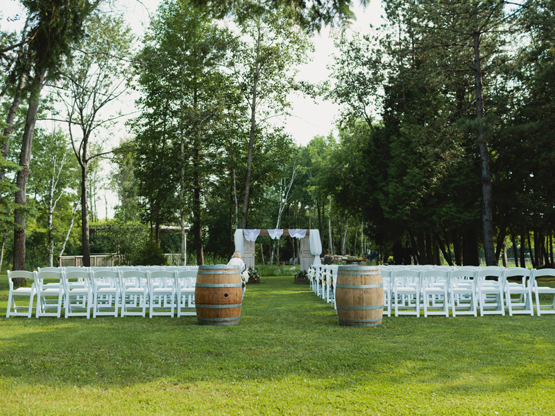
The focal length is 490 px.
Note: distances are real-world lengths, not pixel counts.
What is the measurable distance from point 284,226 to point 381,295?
45.1 metres

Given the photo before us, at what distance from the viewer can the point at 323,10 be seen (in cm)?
589

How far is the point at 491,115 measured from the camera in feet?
56.4

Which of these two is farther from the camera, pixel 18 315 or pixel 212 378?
pixel 18 315

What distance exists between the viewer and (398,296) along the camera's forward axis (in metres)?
12.5

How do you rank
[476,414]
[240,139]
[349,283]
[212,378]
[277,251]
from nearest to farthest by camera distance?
[476,414]
[212,378]
[349,283]
[240,139]
[277,251]

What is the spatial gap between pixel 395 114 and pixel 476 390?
2377cm

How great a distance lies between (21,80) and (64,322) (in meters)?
4.51

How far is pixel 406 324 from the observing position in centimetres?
791

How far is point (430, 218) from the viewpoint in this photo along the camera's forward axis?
2257 cm

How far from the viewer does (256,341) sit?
631cm

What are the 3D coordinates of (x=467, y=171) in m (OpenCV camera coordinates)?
(8.51, -1.63, 21.99)

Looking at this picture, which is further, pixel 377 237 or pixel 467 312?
pixel 377 237

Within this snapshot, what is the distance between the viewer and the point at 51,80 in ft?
17.8

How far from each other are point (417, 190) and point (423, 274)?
14553 millimetres

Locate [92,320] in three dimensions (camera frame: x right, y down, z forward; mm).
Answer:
(-3247, 1980, 8546)

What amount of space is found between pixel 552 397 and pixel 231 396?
255 cm

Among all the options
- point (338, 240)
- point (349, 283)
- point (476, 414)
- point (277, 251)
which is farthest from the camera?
point (338, 240)

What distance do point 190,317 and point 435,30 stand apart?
1595 centimetres

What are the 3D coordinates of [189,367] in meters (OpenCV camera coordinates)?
(-0.89, 1.60, 4.91)

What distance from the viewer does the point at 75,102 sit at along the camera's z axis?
22.7m

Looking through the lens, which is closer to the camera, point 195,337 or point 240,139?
point 195,337

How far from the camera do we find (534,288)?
898 cm
